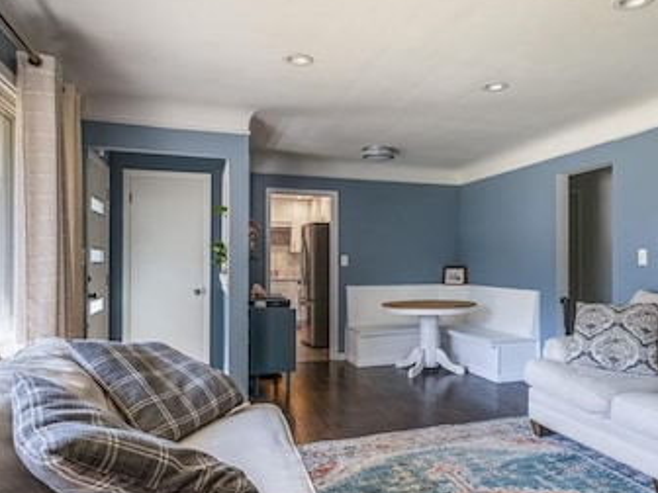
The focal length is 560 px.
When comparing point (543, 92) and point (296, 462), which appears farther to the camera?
point (543, 92)

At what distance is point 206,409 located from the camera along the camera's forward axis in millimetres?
2472

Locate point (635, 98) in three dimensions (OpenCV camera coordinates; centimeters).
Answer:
(218, -106, 370)

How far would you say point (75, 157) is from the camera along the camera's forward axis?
3.63 metres

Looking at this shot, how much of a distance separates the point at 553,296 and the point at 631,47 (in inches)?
109

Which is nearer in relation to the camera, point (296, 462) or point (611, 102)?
point (296, 462)

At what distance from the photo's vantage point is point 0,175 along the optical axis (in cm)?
329

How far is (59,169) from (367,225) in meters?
4.02

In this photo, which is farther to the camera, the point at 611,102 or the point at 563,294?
the point at 563,294

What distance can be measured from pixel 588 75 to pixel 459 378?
310cm

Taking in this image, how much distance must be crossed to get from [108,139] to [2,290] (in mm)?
1543

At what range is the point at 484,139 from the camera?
5245mm

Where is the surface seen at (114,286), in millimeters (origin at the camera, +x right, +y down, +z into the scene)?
(-1848, 376, 5325)

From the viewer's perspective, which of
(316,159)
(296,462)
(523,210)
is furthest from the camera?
(316,159)

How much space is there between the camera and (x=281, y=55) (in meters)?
3.33

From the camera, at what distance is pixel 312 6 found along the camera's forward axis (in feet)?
8.75

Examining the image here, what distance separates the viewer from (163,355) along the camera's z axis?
263 cm

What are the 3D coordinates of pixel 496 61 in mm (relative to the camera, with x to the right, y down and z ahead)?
(994, -1081, 3200)

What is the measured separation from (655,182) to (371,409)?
2.74 m

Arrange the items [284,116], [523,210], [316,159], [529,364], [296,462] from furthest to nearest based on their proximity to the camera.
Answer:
[316,159] → [523,210] → [284,116] → [529,364] → [296,462]

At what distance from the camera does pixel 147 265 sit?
213 inches

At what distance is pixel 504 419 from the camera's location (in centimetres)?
381

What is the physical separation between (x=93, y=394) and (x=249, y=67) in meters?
2.24
